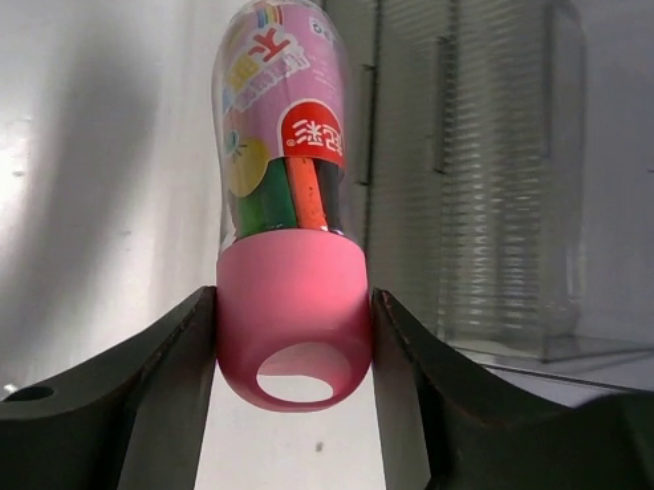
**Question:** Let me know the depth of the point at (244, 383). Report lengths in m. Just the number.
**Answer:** 0.126

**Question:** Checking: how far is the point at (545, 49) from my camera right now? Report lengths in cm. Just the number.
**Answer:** 22.4

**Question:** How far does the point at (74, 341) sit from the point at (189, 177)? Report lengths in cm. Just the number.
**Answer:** 10.0

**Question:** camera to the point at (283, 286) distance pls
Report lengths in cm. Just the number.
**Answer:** 12.4

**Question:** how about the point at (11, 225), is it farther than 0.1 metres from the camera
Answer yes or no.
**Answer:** Yes.

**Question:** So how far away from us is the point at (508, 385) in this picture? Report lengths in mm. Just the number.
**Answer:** 83

